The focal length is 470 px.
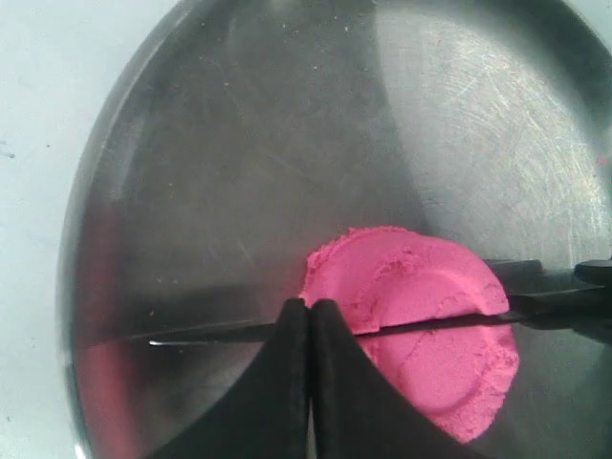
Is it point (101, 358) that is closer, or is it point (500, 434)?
point (101, 358)

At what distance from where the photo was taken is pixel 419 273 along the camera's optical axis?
13.6 centimetres

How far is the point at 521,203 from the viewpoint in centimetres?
19.6

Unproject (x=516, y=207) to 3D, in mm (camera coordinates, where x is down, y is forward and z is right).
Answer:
(0, 194, 87)

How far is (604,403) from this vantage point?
0.674ft

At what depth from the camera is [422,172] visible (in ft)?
0.584

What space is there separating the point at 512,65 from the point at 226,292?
151 millimetres

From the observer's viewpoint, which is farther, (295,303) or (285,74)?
(285,74)

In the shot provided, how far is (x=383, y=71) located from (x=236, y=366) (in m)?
0.116

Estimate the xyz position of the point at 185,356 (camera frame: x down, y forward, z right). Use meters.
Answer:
(0.044, 0.140, -0.035)

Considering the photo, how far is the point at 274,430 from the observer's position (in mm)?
65

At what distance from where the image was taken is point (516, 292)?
190mm

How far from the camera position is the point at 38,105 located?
0.139m

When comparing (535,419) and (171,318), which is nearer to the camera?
(171,318)

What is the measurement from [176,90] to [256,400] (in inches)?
3.91

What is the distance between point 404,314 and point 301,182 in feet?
0.179

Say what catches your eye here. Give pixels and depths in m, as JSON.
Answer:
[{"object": "black knife", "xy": [211, 333], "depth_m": 0.144}, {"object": "pink dough", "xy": [426, 362], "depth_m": 0.137}]

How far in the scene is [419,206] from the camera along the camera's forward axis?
17.6 cm
